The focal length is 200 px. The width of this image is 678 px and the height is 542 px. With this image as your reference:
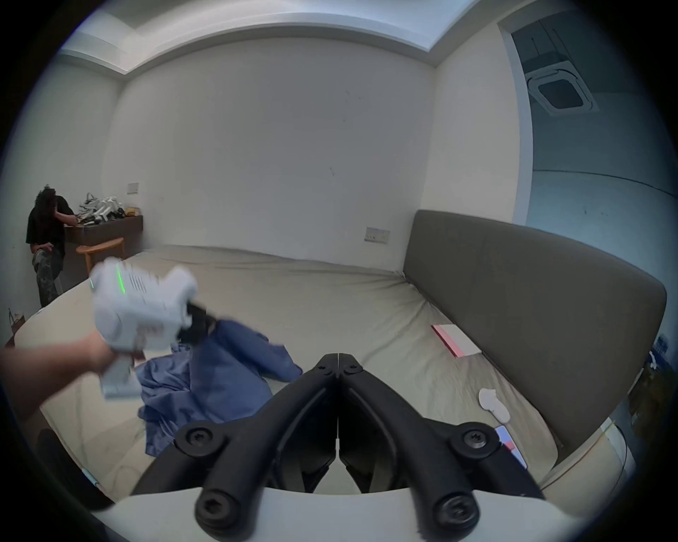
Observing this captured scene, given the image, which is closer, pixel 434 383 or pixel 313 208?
pixel 434 383

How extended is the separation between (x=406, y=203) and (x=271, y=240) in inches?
39.11

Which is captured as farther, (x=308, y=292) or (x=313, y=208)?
(x=313, y=208)

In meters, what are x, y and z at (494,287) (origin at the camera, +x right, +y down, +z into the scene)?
(0.591, 0.062, 0.615)

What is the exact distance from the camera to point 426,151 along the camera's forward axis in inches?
47.64

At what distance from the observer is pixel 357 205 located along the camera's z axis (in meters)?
1.314

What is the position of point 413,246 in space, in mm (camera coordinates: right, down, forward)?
(515, -171, 1322)

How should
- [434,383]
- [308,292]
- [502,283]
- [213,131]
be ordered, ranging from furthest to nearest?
[213,131]
[308,292]
[502,283]
[434,383]

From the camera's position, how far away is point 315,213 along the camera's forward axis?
1.309m

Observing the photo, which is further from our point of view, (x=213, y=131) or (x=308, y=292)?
(x=213, y=131)

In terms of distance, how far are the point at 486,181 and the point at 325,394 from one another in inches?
42.16

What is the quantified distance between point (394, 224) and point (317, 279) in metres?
0.699

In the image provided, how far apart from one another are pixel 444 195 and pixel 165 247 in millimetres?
1994

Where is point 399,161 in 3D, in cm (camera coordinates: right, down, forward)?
(42.1, -77.1, 123.0)

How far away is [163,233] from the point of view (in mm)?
1214

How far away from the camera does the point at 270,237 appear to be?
1330mm

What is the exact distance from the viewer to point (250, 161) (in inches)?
45.05

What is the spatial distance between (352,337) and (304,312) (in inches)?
8.66

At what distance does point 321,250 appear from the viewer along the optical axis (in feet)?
4.576

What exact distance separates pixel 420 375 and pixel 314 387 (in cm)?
56.2

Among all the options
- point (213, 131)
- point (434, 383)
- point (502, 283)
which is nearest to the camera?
point (434, 383)

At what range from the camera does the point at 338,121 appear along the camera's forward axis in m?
1.111

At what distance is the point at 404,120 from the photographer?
1127 mm
